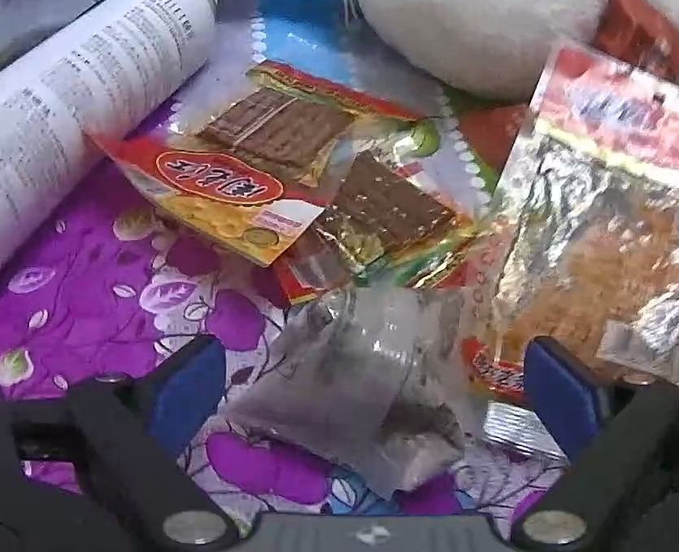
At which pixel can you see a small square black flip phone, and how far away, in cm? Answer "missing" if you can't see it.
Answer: missing
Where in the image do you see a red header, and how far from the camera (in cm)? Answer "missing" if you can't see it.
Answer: (642, 118), 23.6 centimetres
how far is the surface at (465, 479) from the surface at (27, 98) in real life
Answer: 20.4 centimetres
